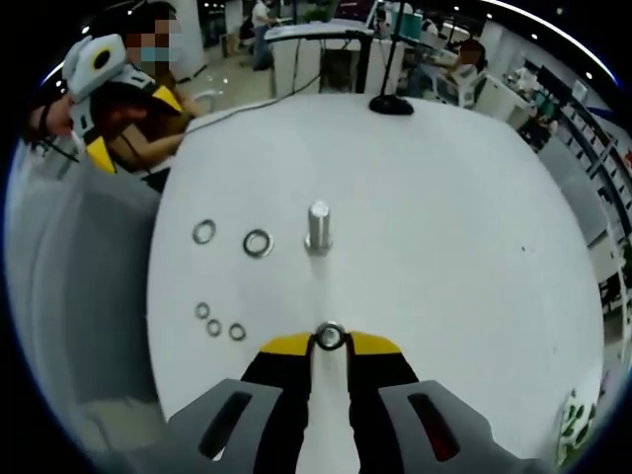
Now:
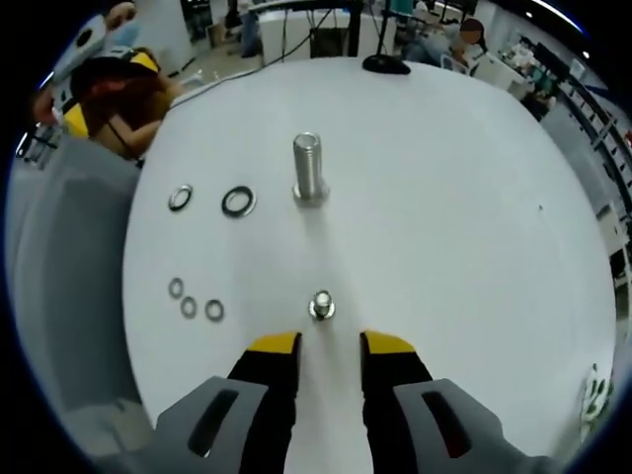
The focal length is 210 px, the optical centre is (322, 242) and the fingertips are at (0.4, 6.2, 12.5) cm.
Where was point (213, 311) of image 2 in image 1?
[235, 333]
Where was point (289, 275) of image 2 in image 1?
[300, 309]
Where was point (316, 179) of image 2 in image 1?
[324, 234]
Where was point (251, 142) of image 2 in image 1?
[267, 186]
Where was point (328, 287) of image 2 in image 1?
[332, 320]
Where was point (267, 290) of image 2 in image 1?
[281, 320]
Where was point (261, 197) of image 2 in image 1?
[277, 241]
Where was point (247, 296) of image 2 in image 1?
[264, 325]
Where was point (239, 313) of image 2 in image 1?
[258, 336]
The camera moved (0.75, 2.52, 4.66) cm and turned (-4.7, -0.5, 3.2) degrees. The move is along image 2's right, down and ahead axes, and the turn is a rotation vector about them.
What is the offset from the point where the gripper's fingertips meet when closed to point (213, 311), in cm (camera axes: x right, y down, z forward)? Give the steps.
Same point in image 1: (235, 333)
Lens distortion: too large to triangulate
Depth ≈ 15.0 cm
Right of the camera ≈ -9.1 cm
Down from the camera ≈ 5.7 cm
Offset = (right, down, depth) − fingertips = (-9.1, 5.7, 15.0) − (0.4, 6.2, 12.5) = (-9.5, -0.5, 2.5) cm
Between the fingers? no
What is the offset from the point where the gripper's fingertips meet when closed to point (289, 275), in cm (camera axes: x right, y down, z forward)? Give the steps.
Same point in image 1: (300, 309)
Lens distortion: too large to triangulate
Depth ≈ 16.2 cm
Right of the camera = (x − centre x) × depth ÷ focal length = (289 − 322) × 16.2 ÷ 210 = -2.5 cm
Down from the camera = (y − centre y) × depth ÷ focal length = (275 − 242) × 16.2 ÷ 210 = 2.5 cm
Offset = (right, down, depth) − fingertips = (-2.5, 2.5, 16.2) − (0.4, 6.2, 12.5) = (-2.9, -3.7, 3.7) cm
Between the fingers? no
